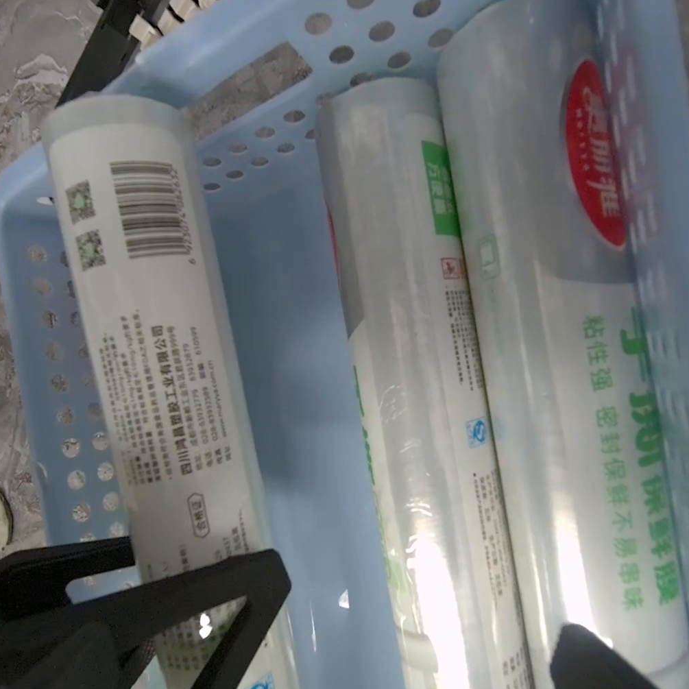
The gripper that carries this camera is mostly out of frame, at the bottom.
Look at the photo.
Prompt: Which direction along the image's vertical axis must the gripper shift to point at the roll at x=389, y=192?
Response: From the wrist cam's viewpoint, getting the tool on the roll at x=389, y=192 means going up.

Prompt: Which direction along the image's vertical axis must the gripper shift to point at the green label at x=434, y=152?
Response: From the wrist cam's viewpoint, getting the tool on the green label at x=434, y=152 means going up.

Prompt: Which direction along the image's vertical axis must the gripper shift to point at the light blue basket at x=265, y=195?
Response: From the wrist cam's viewpoint, getting the tool on the light blue basket means going up.

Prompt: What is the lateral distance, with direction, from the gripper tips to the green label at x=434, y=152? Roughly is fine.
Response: The side offset from the fingertips to the green label at x=434, y=152 works out to 31 millimetres right.

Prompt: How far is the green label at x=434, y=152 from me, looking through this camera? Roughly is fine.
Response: Looking through the camera, the green label at x=434, y=152 is about 161 millimetres away.

